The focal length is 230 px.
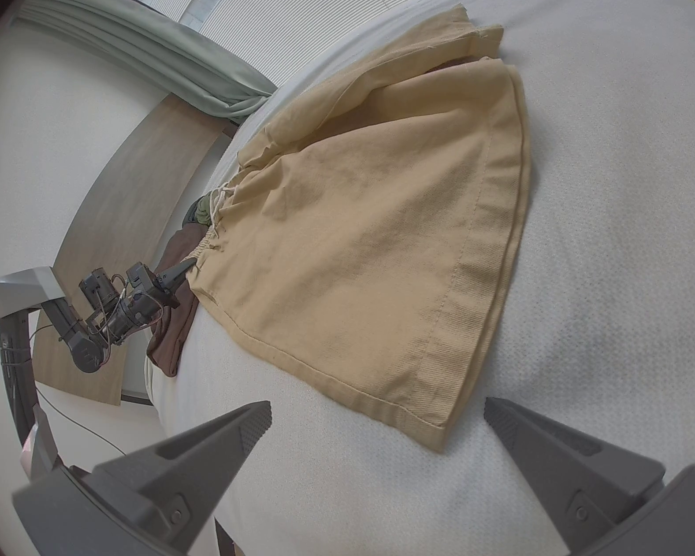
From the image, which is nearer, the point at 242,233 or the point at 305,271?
the point at 305,271

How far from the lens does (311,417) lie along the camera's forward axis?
11.4 cm

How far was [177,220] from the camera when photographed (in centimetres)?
92.0

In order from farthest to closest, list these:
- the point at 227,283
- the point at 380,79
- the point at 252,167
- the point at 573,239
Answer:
the point at 252,167 > the point at 227,283 > the point at 380,79 > the point at 573,239

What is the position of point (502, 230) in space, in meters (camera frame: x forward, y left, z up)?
(0.080, -0.063, 0.020)

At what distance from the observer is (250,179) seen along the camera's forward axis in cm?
28.4

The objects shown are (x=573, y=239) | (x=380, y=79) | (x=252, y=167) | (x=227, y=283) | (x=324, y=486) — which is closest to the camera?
(x=573, y=239)

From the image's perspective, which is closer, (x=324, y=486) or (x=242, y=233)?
(x=324, y=486)

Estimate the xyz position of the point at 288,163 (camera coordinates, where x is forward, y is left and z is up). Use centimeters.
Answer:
(20.2, 5.7, 10.6)

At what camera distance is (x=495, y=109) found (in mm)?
87

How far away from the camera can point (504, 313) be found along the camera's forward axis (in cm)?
7.0

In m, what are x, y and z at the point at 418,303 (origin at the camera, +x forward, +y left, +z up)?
(0.097, -0.031, -0.011)

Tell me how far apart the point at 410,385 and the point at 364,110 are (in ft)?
0.610

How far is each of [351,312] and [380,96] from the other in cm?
15.1

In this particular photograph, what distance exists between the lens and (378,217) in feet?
0.433

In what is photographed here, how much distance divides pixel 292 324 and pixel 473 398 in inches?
4.67

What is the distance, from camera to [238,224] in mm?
333

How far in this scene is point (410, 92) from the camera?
0.122m

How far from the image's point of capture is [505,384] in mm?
61

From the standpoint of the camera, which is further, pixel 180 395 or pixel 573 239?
pixel 180 395

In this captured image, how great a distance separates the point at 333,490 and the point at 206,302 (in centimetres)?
30.0

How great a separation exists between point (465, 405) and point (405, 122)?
0.157 m

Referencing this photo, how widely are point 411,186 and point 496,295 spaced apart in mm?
78
